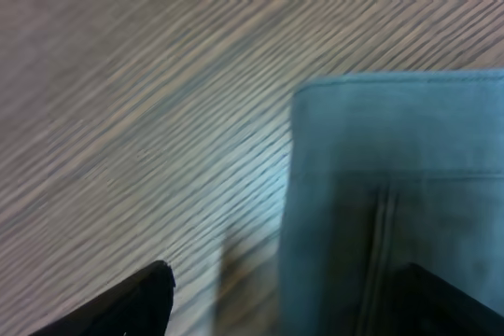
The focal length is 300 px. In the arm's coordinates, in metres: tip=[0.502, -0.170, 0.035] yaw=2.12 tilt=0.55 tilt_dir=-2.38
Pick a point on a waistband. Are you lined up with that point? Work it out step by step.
Waistband: pixel (488, 122)
Going straight down, the gripper lands at: (294, 256)
Offset right in the image ≈ 0.076 m
Offset up in the image ≈ 0.055 m
Image right, in the arm's axes = (cos(yaw), sin(yaw)) = (cos(2.12), sin(2.12)) = (-0.522, 0.853)
Image up, in the arm's axes = (-sin(yaw), cos(yaw)) = (-0.853, -0.522)
Move = offset right * image right + offset up * image up = 0.076 * (-0.522, 0.853) + 0.055 * (-0.853, -0.522) = (-0.087, 0.036) m
New position = tip + move = (0.502, -0.170) + (-0.087, 0.036) = (0.415, -0.134) m
Distance to move = sqrt((-0.087)^2 + 0.036^2) = 0.094 m
Lined up (within 0.02 m)? 0.094 >= 0.02, so no
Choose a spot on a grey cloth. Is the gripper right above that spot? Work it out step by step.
Grey cloth: pixel (437, 183)
Going straight down, the gripper lands at: (294, 256)
Offset right in the image ≈ 0.055 m
Offset up in the image ≈ 0.031 m
Image right, in the arm's axes = (cos(yaw), sin(yaw)) = (cos(2.12), sin(2.12)) = (-0.522, 0.853)
Image up, in the arm's axes = (-sin(yaw), cos(yaw)) = (-0.853, -0.522)
Move = offset right * image right + offset up * image up = 0.055 * (-0.522, 0.853) + 0.031 * (-0.853, -0.522) = (-0.055, 0.031) m
New position = tip + move = (0.502, -0.170) + (-0.055, 0.031) = (0.447, -0.139) m
Distance to move = sqrt((-0.055)^2 + 0.031^2) = 0.063 m
Lined up (within 0.02 m)? 0.063 >= 0.02, so no
